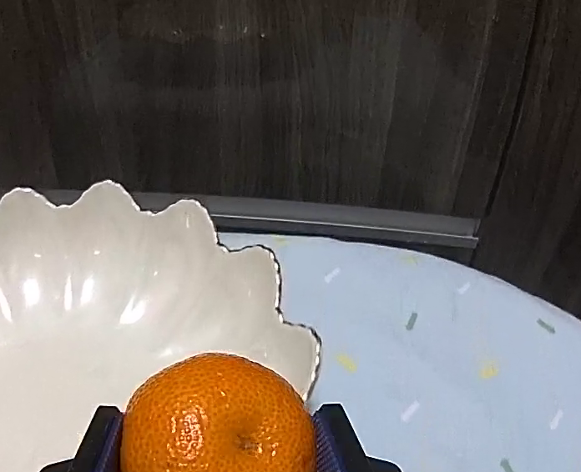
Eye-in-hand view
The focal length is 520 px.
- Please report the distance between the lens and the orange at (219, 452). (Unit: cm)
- ~9.4 centimetres
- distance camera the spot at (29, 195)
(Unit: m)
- ~0.305 metres
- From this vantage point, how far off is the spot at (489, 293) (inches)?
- ~13.7 inches
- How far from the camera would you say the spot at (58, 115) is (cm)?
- ~45.9 centimetres
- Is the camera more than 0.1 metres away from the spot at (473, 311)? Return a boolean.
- true
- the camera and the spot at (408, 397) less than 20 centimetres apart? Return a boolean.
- false
